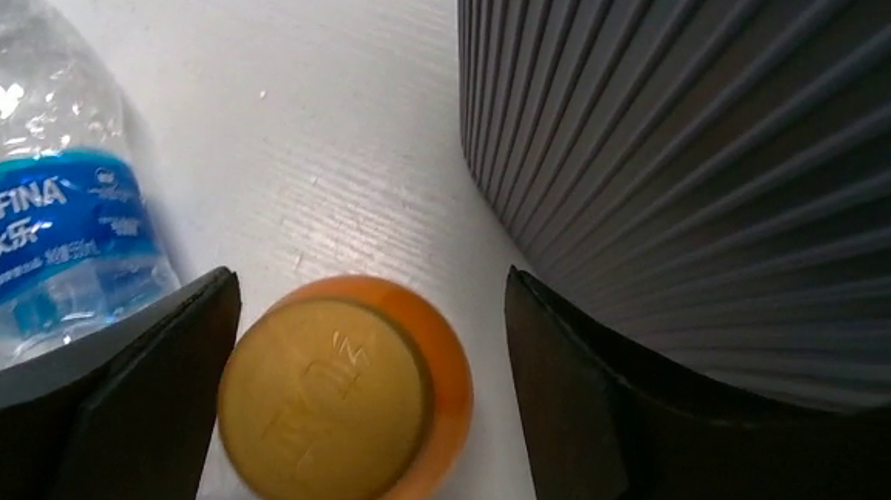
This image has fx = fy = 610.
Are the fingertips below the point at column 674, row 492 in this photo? no
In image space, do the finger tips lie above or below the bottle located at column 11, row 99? below
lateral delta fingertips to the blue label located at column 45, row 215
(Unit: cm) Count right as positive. -10.0
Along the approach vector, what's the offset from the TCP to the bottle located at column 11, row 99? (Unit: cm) 7.3
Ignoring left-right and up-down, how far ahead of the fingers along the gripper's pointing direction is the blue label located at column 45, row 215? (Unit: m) 0.032
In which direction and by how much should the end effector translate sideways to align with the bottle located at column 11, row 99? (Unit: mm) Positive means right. -121
